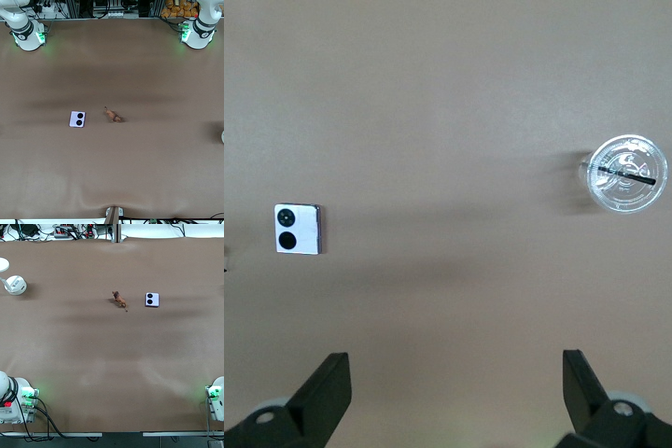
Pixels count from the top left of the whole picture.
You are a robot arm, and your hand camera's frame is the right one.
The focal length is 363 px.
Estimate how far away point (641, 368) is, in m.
0.640
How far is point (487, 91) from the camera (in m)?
0.574
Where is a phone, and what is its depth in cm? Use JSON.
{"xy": [298, 229], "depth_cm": 61.4}
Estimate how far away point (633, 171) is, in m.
0.458
